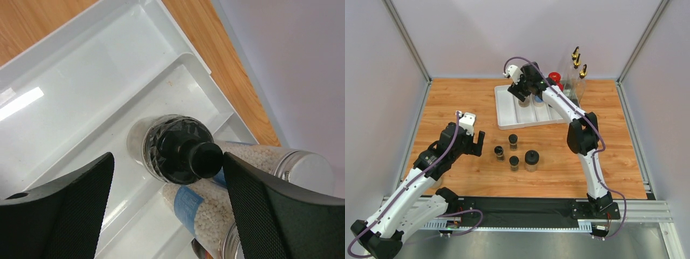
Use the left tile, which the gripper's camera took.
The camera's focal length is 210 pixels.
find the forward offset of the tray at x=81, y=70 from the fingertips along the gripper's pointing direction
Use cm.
12.7 centimeters.
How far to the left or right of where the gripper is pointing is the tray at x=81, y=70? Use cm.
10.3 centimeters left.
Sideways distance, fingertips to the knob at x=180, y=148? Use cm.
0.9 centimeters right.
